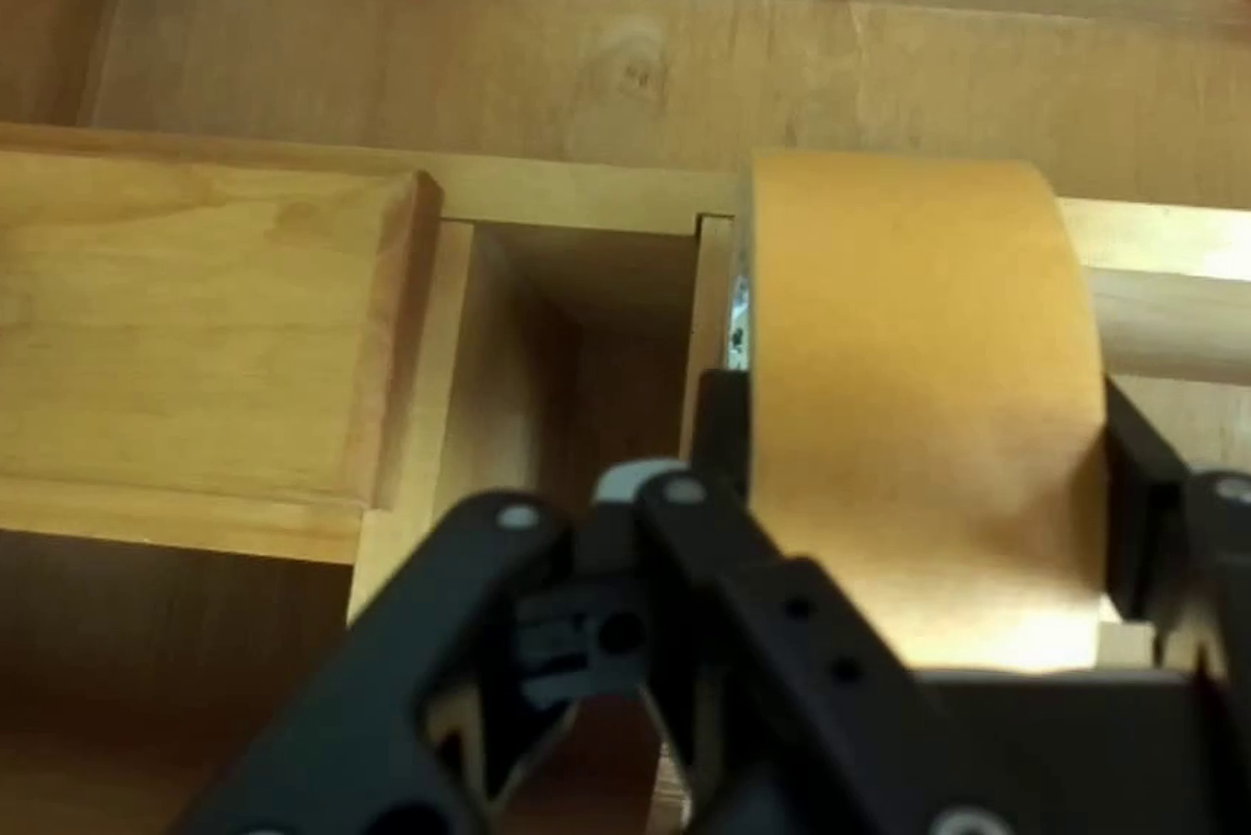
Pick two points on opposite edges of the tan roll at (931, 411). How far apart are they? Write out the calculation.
Real size ≈ 4.9 cm
Edge pixels: (753, 411), (1103, 411)
Size in pixels = 1103 - 753 = 350 px
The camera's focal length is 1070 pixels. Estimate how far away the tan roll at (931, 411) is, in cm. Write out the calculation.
Depth = focal length · real size / size in pixels = 1070 · 4.9 / 350 = 15.0 cm
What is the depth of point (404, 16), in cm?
43.8
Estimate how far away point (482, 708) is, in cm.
10.2
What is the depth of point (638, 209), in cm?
26.9
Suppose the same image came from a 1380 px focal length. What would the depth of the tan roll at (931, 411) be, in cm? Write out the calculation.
Depth = focal length · real size / size in pixels = 1380 · 4.9 / 350 = 19.3 cm
